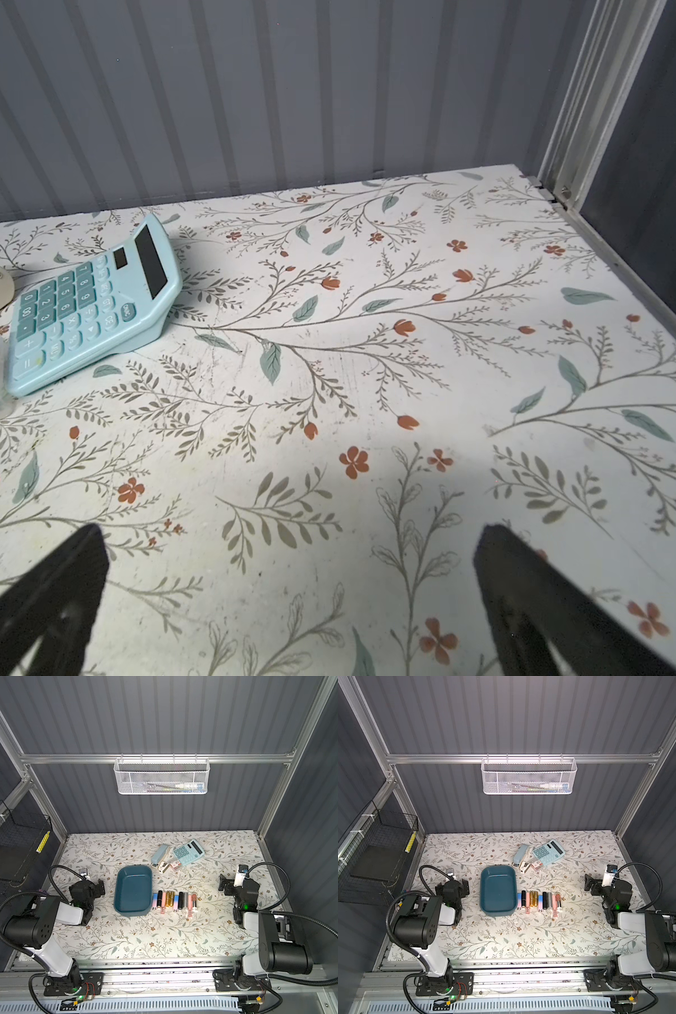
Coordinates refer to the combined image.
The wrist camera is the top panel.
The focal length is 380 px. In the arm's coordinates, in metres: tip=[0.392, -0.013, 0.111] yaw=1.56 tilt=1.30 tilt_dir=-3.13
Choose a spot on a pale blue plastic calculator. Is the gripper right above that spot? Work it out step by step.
Pale blue plastic calculator: pixel (93, 311)
Spot straight below the gripper: (319, 643)
Offset right in the image ≈ -0.167 m
Offset up in the image ≈ 0.189 m
Image right, in the arm's axes = (cos(yaw), sin(yaw)) = (cos(1.56), sin(1.56)) = (0.011, 1.000)
Image up, in the arm's axes = (-sin(yaw), cos(yaw)) = (-1.000, 0.011)
Move = offset right * image right + offset up * image up = -0.167 * (0.011, 1.000) + 0.189 * (-1.000, 0.011) = (-0.191, -0.165) m
Target = tip + move = (0.392, -0.013) + (-0.191, -0.165) = (0.201, -0.178) m
Length of the move = sqrt((-0.191)^2 + (-0.165)^2) = 0.252 m
Lined up (within 0.02 m)? 0.252 >= 0.02, so no
